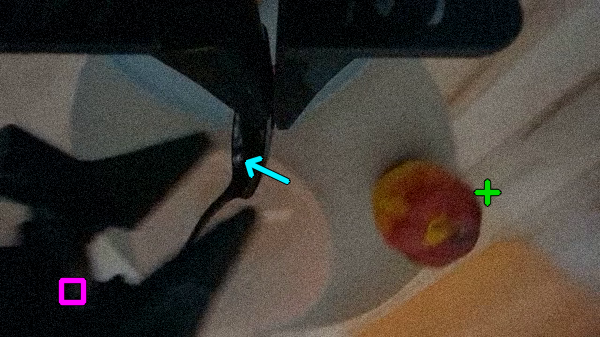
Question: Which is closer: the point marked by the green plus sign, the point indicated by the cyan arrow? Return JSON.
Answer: {"result": "point indicated by the cyan arrow"}

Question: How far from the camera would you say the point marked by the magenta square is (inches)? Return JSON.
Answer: {"result_in": 4.8}

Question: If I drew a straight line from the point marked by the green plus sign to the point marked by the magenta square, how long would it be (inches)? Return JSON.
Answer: {"result_in": 11.8}

